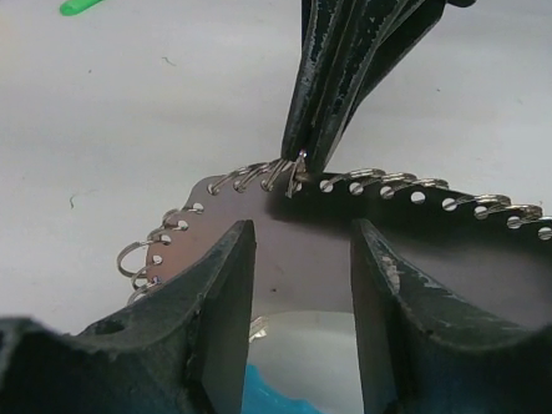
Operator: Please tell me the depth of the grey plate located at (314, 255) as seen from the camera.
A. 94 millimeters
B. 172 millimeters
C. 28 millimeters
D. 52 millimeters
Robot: B
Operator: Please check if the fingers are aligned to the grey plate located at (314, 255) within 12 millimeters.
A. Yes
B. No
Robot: B
